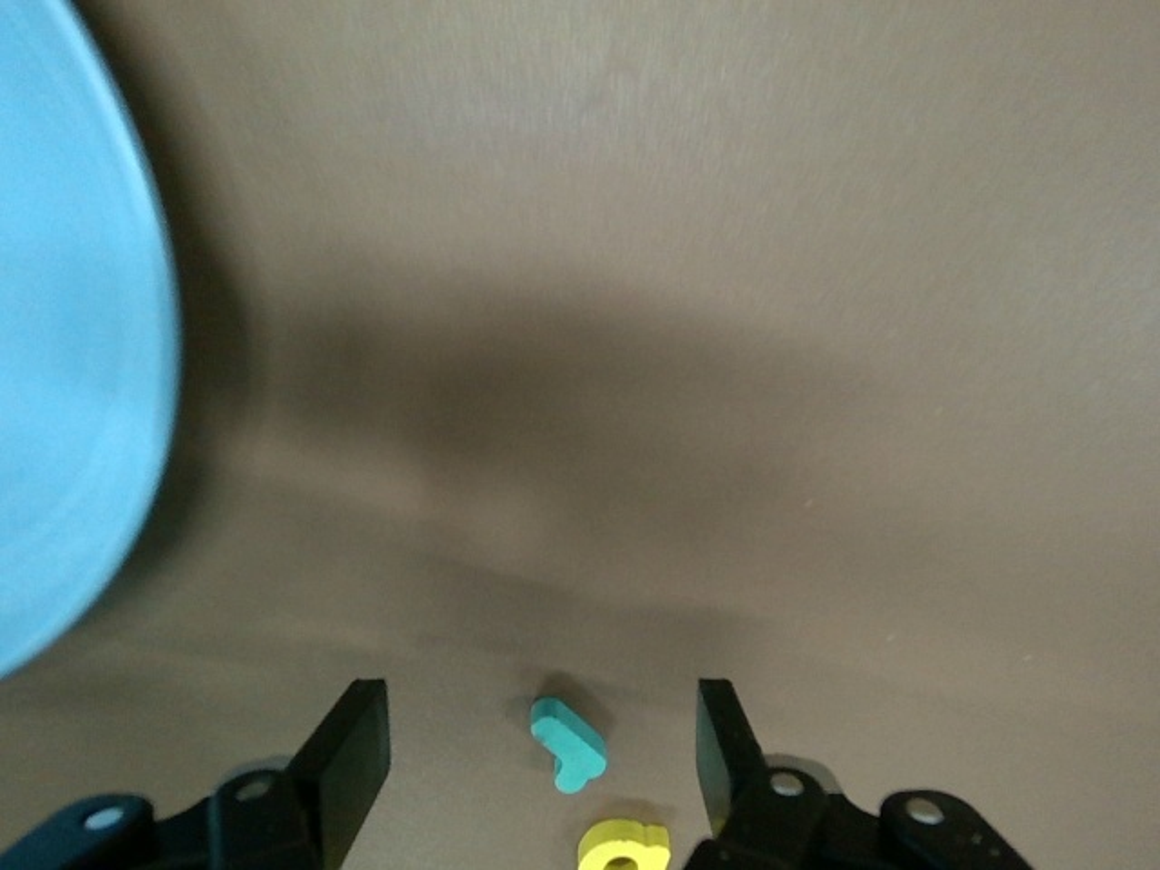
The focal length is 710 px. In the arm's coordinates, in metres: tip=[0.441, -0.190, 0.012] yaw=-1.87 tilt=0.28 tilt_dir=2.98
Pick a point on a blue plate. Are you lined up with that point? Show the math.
Blue plate: pixel (86, 267)
Going straight down, the gripper lands at: (542, 646)
Error right in the image ≈ -0.091 m
Error up in the image ≈ 0.102 m
Image right, in the arm's axes = (cos(yaw), sin(yaw)) = (cos(-1.87), sin(-1.87)) = (-0.295, -0.956)
Image up, in the arm's axes = (-sin(yaw), cos(yaw)) = (0.956, -0.295)
Move = error right × image right + error up × image up = -0.091 × (-0.295, -0.956) + 0.102 × (0.956, -0.295) = (0.124, 0.057) m
New position = tip + move = (0.441, -0.190) + (0.124, 0.057) = (0.565, -0.133) m
Distance to move = √(0.124² + 0.057²) = 0.136 m
Lined up (within 0.02 m)? 0.136 ≥ 0.02, so no
